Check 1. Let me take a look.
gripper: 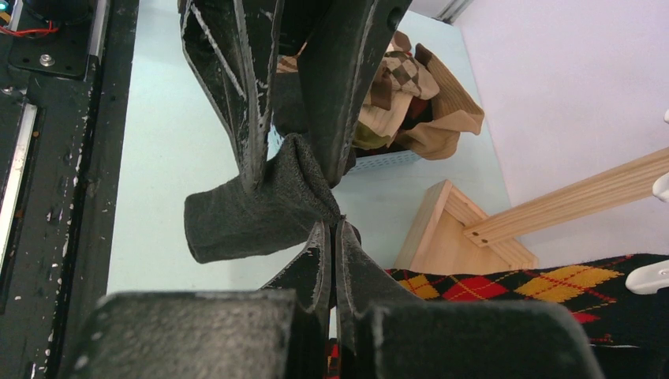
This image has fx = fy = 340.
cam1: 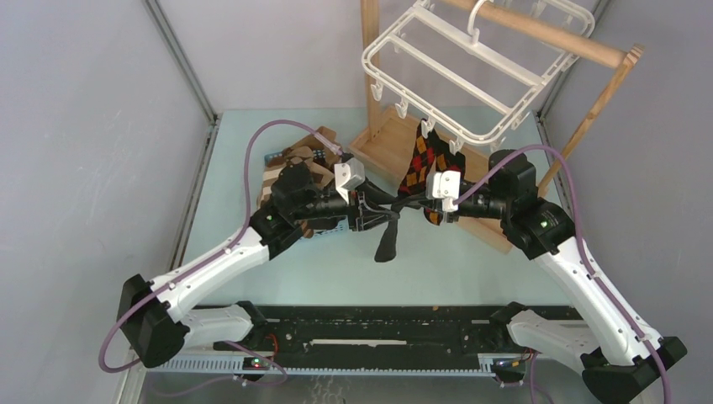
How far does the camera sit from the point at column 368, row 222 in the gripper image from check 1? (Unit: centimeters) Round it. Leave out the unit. 54
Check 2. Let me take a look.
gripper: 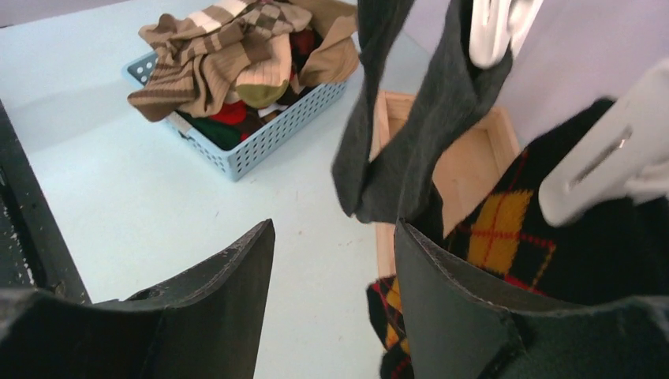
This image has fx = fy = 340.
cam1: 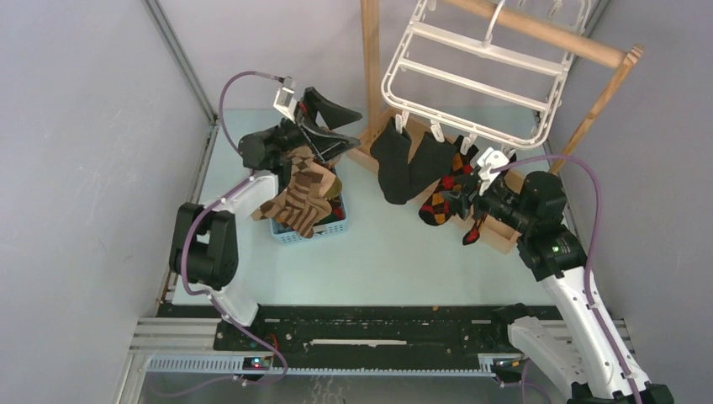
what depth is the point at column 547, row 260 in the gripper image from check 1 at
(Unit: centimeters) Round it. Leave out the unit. 64
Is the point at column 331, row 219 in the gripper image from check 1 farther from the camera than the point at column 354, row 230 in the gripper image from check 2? No.
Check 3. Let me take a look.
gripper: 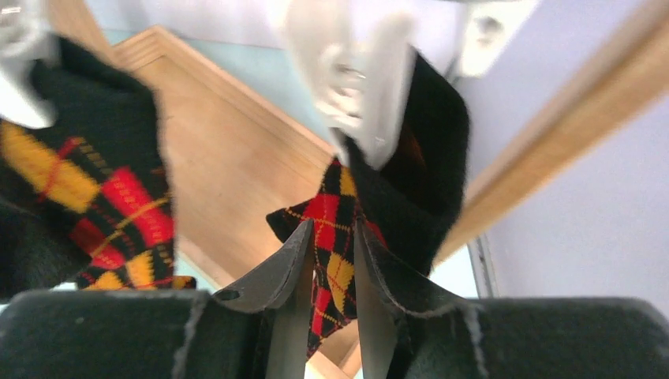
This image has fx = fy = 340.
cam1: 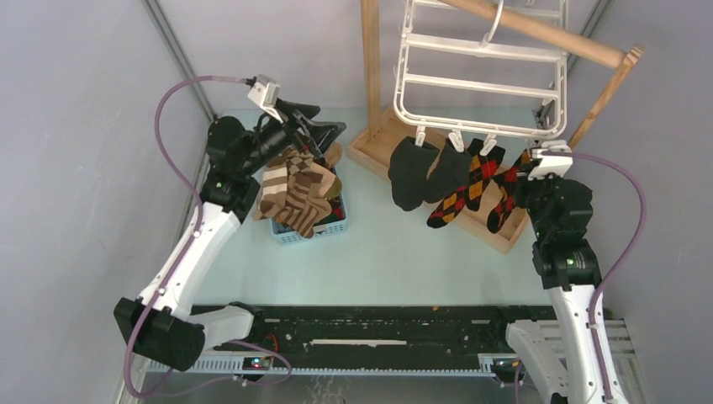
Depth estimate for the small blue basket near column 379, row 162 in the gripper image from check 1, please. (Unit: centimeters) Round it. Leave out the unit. 54
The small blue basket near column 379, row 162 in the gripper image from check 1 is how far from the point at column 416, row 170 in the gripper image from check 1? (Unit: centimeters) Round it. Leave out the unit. 12
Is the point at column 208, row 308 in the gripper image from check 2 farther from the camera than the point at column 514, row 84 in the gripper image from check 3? No.
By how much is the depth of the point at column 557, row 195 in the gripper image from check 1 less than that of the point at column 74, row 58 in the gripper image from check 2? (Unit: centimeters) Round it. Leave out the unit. 9
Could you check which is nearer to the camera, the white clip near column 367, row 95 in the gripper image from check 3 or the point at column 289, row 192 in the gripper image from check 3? white clip near column 367, row 95 in the gripper image from check 3
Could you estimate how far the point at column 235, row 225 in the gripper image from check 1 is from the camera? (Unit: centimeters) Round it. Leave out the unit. 17
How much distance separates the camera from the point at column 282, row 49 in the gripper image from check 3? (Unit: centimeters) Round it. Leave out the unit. 65
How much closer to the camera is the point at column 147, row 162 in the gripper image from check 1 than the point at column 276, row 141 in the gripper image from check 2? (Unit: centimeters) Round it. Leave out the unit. 8
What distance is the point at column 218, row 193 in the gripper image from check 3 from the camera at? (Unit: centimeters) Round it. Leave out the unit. 48
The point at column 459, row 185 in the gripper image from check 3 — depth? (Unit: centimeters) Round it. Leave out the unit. 13
